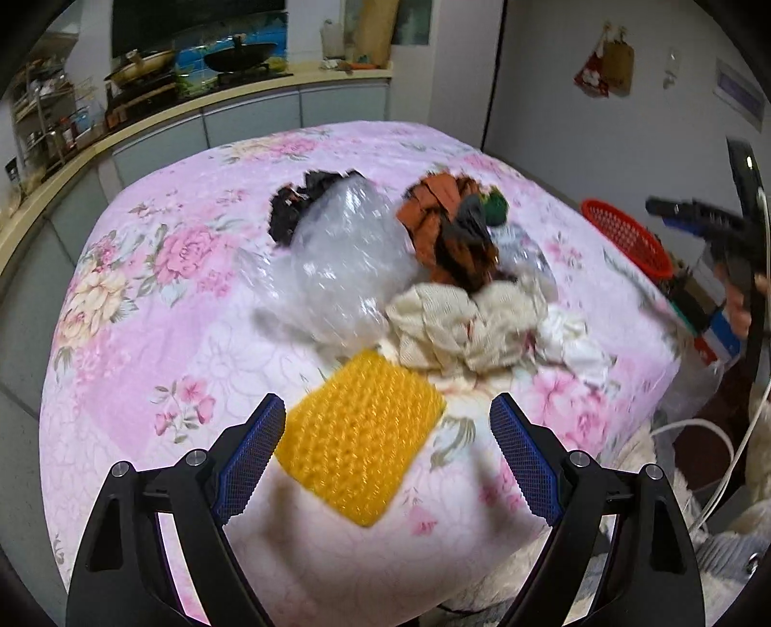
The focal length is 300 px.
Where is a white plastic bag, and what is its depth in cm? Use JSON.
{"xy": [349, 260], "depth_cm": 14.8}
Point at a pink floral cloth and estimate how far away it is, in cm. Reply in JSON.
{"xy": [162, 358], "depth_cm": 16.4}
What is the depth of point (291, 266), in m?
0.148
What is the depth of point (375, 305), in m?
0.152
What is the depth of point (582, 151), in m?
1.508
